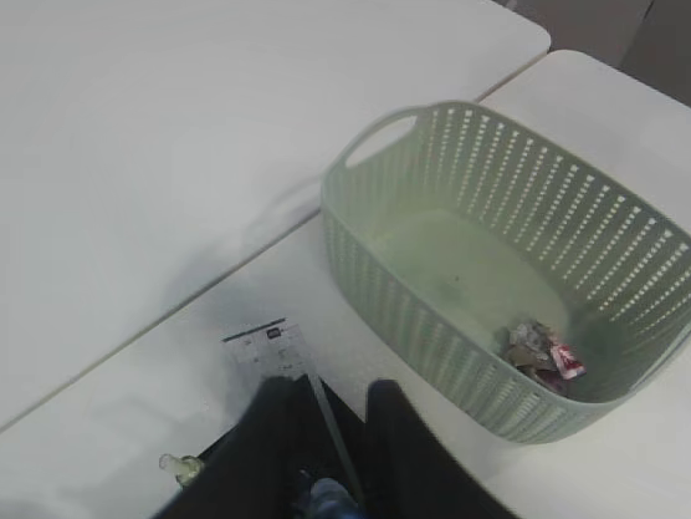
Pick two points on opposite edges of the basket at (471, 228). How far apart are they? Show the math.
Real size ≈ 17.0 cm
Edges: (415, 370), (583, 162)
Size in the image = √((583 - 415)² + (370 - 162)²) = 267 px
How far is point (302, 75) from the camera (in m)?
0.59
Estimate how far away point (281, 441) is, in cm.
9.3
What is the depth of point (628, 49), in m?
1.54
